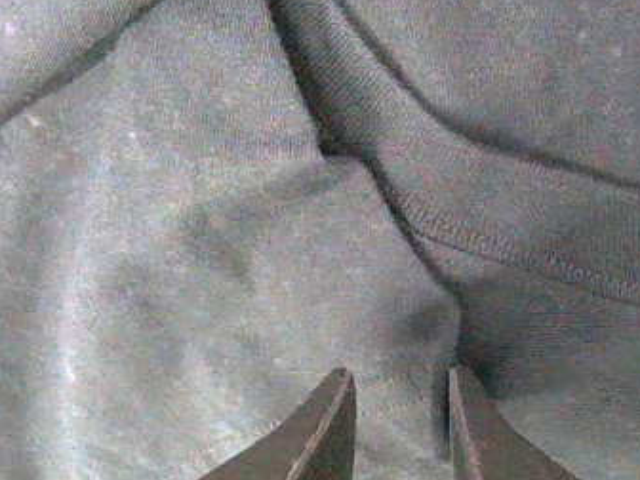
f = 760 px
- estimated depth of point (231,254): 16.1 centimetres
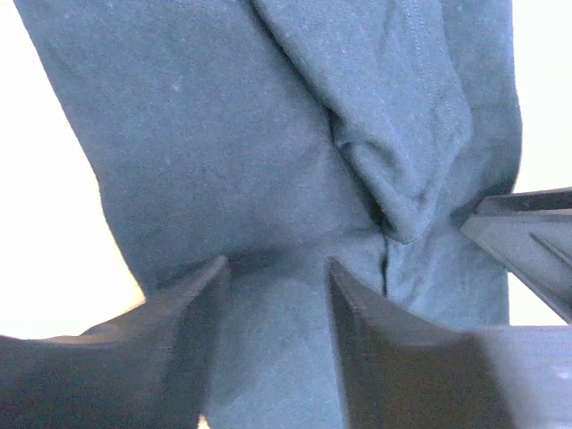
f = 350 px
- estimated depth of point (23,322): 11.9 centimetres
